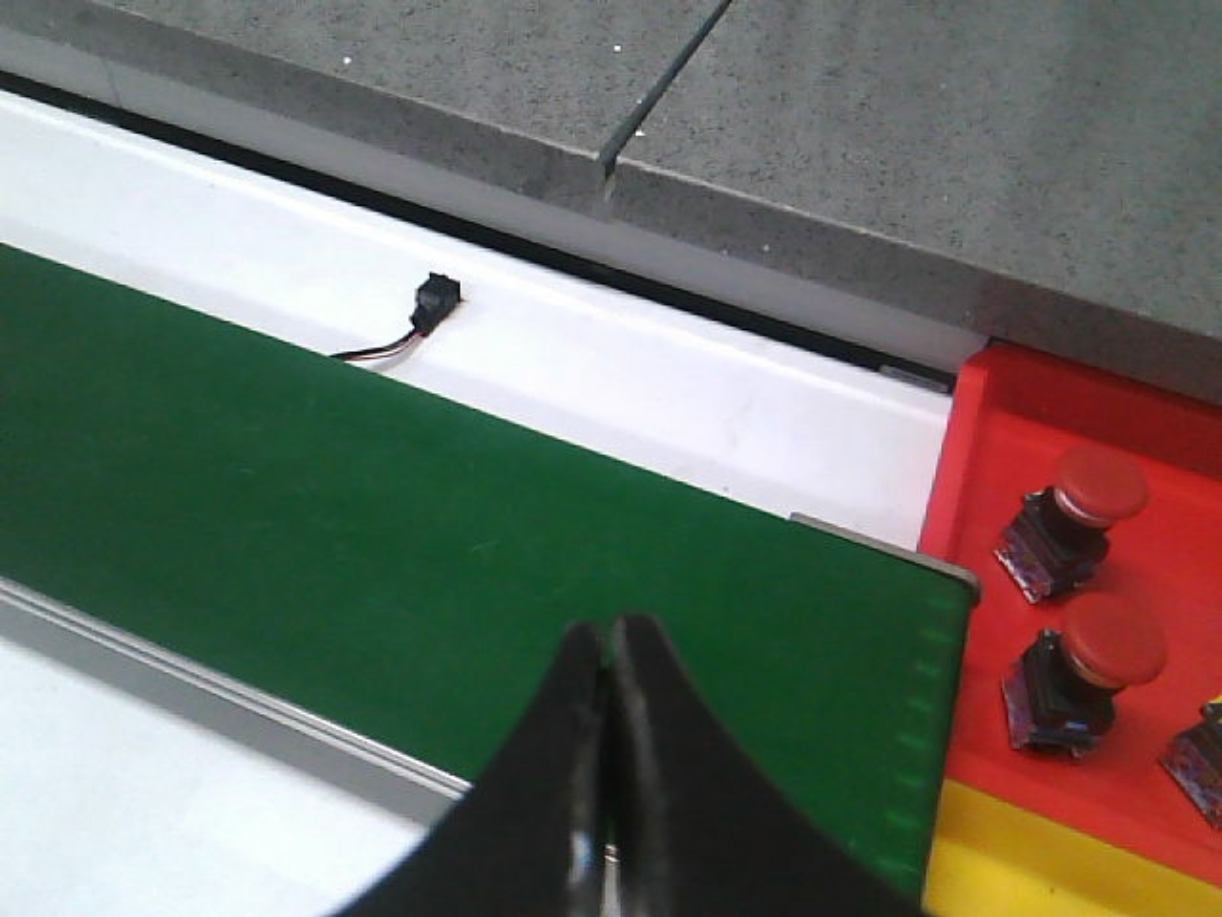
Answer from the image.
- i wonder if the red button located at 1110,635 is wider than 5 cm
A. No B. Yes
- A
